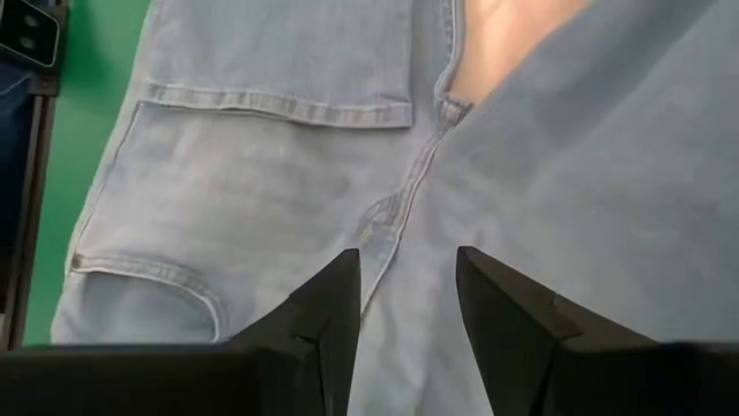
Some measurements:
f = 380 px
Not the pixel distance, the real one: how far is pixel (76, 20) from pixel (672, 94)?
436 mm.
What's the distance to pixel (218, 118) from the camera position?
286 mm.
How distant is pixel (460, 361) from pixel (657, 264)?
138 mm.
Compared with pixel (672, 94), is pixel (329, 198) closer to the camera? Return a boolean.
False
